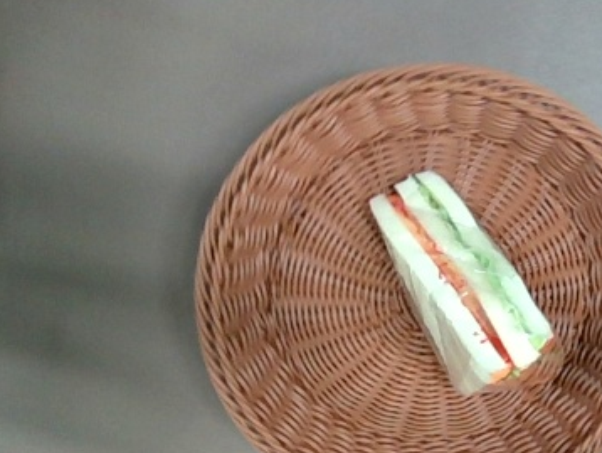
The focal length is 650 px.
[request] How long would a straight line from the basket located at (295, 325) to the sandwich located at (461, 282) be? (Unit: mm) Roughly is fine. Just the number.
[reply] 142
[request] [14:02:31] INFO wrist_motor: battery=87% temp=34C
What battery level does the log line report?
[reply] The log reports a battery level of 87%.
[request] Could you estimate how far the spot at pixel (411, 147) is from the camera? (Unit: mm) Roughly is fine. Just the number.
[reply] 422
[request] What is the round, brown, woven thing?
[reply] It's a wicker-style basket.
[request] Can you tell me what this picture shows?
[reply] A wrapped sandwich with red and green fillings lies in a round brown woven basket on a grey surface.
